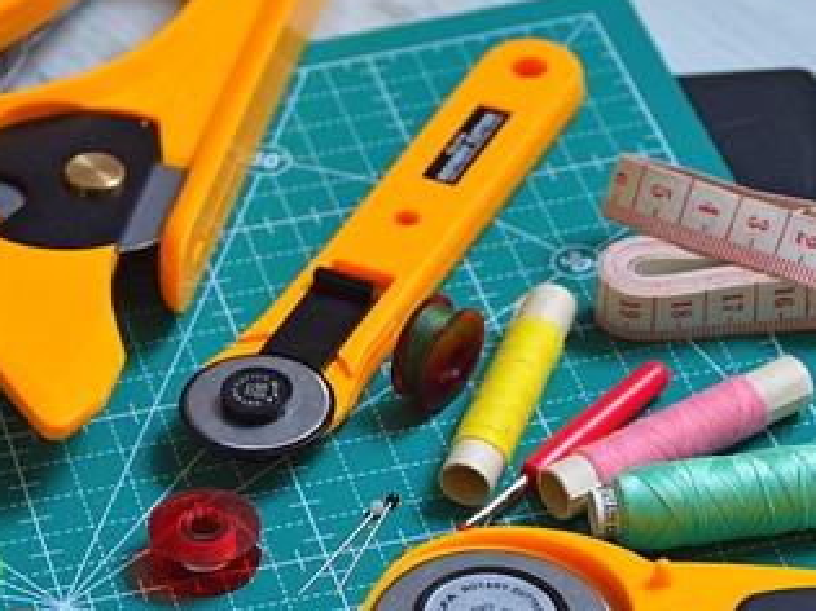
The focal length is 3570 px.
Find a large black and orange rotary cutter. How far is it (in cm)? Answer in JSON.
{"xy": [387, 257], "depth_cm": 70.4}
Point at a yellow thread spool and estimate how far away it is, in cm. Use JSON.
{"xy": [509, 394], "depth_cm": 68.4}
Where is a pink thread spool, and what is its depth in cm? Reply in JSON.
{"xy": [680, 431], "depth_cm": 67.4}
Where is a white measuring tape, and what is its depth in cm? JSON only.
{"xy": [731, 260], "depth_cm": 70.2}
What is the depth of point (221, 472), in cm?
68.5
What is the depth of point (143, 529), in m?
0.67
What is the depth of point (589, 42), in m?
0.78
